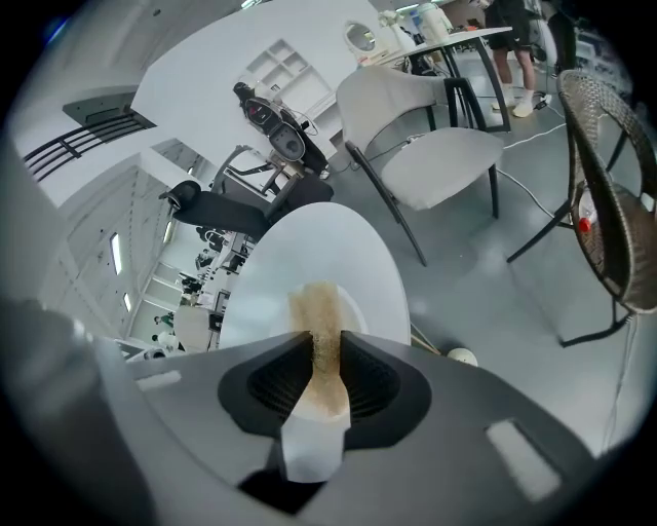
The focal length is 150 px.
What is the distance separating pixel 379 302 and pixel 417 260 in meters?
0.736

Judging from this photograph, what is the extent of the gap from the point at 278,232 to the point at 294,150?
1501 millimetres

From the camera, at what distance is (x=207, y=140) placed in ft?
5.968

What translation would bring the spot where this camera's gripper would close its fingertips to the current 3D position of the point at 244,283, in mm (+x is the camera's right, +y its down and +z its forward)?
(-221, 11, 279)

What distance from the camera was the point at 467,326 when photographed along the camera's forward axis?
48.4 centimetres

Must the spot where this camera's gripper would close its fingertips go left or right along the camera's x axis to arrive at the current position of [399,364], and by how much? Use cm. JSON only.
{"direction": "right", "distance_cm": 3.8}

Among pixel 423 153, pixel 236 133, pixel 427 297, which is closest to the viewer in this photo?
pixel 423 153

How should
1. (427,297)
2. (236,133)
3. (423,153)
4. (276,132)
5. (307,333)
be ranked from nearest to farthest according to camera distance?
(307,333) → (423,153) → (427,297) → (276,132) → (236,133)

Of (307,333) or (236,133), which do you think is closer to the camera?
(307,333)

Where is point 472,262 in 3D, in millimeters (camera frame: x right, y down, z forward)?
(649, 14, 561)

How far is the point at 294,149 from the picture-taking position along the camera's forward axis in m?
1.384

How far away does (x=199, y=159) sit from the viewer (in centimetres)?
331.6

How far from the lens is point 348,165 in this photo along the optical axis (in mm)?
1631

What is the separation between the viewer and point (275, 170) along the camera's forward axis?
1657 mm

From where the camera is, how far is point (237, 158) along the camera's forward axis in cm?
137.4

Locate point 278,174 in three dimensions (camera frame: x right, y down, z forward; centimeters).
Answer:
(-38.0, -63.5, 104.8)

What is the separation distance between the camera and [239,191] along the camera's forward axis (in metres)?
1.525

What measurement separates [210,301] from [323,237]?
67.46 inches

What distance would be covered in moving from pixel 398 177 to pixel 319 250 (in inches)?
17.99

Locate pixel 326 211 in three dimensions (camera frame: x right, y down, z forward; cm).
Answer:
(-0.5, -7.9, 24.9)

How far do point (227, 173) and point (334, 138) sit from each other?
180.9cm

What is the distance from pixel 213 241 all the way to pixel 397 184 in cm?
242.3

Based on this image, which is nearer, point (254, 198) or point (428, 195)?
point (428, 195)

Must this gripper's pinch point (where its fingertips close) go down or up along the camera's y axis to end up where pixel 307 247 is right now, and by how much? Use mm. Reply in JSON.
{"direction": "up", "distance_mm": 73}

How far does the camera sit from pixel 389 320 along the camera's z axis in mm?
119

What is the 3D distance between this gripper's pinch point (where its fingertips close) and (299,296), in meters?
0.031

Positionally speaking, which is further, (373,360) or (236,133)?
(236,133)
